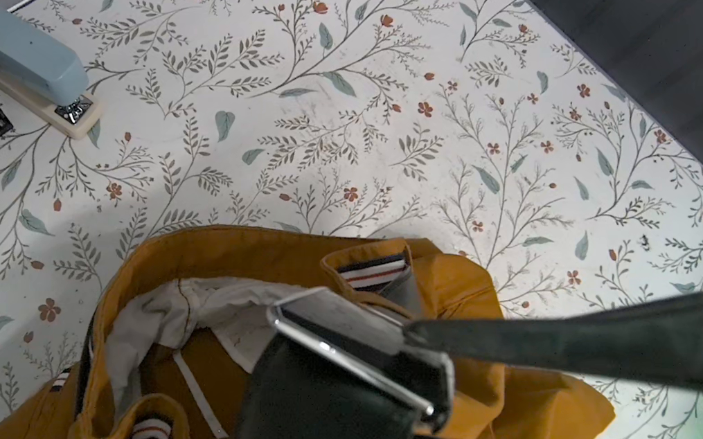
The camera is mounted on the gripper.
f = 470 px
Where along the depth axis is the surface at column 188, row 40, counting from the camera?
45.0 cm
Where along the depth axis is the surface at column 320, row 190, counting from the camera?
44.2 cm
Where along the depth axis is the surface at column 109, row 347, counting from the camera?
28.3 cm
Where along the depth axis is the surface at column 247, row 149, counting from the camera?
43.0 cm
